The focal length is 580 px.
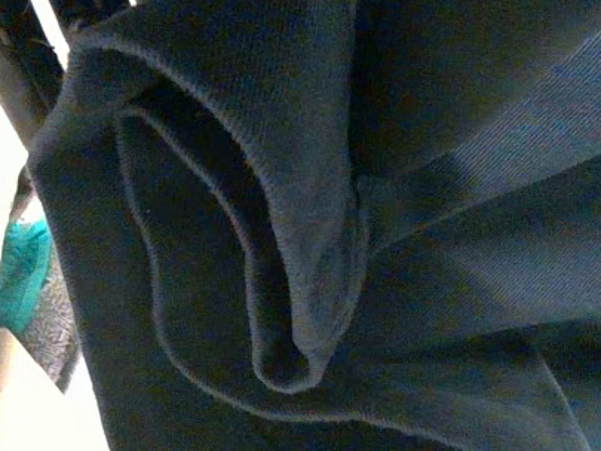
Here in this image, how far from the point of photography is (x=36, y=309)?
0.285 meters

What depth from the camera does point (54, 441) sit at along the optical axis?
19.8cm

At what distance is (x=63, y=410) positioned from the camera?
20.8 cm

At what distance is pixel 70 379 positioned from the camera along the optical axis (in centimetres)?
28.6

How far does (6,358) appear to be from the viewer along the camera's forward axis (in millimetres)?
230

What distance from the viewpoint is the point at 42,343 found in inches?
10.63
